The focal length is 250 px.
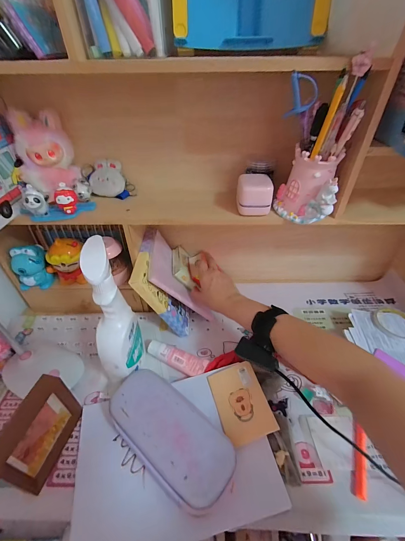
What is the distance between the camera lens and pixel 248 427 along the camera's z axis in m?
0.405

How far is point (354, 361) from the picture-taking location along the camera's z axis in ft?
0.986

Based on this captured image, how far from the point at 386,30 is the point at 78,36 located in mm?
372

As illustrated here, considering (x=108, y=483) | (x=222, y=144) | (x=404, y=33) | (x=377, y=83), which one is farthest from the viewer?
(x=222, y=144)

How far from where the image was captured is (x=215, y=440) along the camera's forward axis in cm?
37.0

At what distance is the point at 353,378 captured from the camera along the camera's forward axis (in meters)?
0.299

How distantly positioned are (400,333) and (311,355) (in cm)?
34.2

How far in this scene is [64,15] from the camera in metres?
0.287

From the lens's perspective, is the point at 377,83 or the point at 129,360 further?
the point at 129,360

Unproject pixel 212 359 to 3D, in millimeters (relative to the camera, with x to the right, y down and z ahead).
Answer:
(20, 187, 530)

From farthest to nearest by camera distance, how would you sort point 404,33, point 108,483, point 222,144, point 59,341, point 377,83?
point 59,341, point 222,144, point 108,483, point 377,83, point 404,33

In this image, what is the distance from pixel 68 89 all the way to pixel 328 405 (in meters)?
0.723

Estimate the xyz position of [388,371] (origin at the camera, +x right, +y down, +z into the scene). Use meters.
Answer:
(0.204, 0.110, 0.275)

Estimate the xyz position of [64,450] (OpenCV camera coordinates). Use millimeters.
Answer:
(-222, 291, 406)

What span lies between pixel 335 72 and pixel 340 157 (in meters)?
0.110

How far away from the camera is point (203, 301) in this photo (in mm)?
534

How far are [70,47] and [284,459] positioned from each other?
635 mm

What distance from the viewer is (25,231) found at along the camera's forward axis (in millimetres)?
567

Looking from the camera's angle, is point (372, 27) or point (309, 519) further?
point (309, 519)

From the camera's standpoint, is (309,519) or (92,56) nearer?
(92,56)

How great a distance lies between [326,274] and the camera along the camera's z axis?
0.703 m

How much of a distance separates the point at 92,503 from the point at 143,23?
0.640 meters

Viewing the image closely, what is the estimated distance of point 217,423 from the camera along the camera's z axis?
1.367ft
